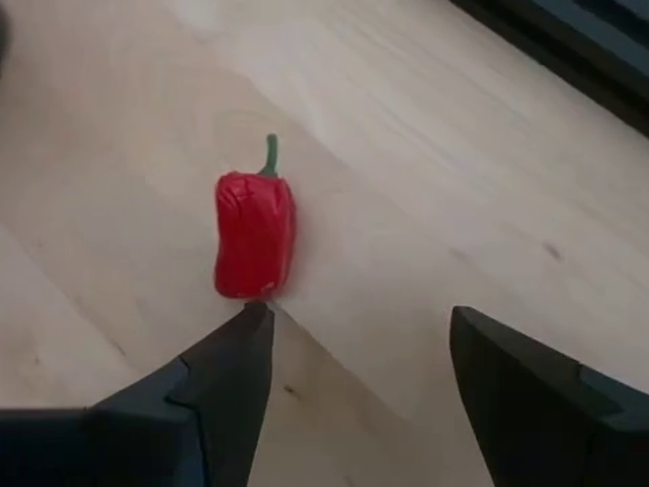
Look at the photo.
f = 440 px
Prompt: I'd like the distance from the camera to point 626,395.
Response: That's 6.5 cm.

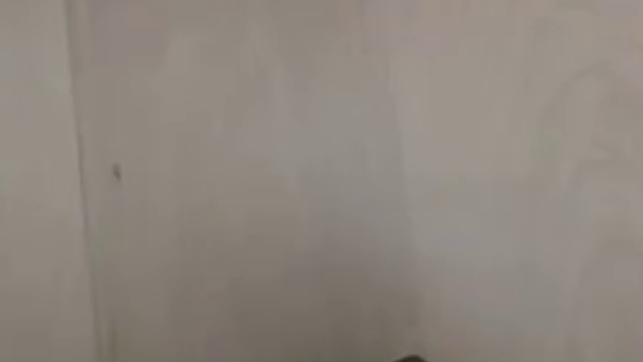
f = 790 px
Prompt: I'd like the distance from the camera to point 122,52.
Response: That's 12.2 cm.

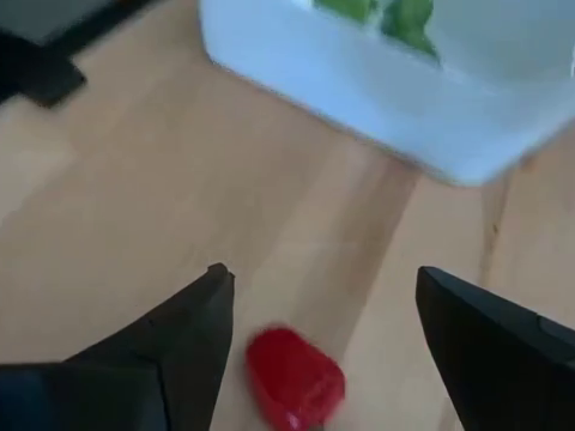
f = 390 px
Prompt: I'd like the distance from the camera to point 158,62.
Response: That's 20.9 cm.

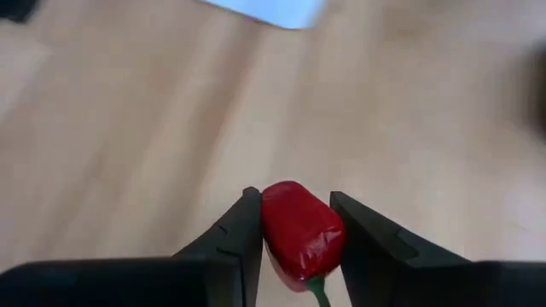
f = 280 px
Prompt: I'd like the distance from the camera to point 361,58.
Response: That's 23.8 cm.

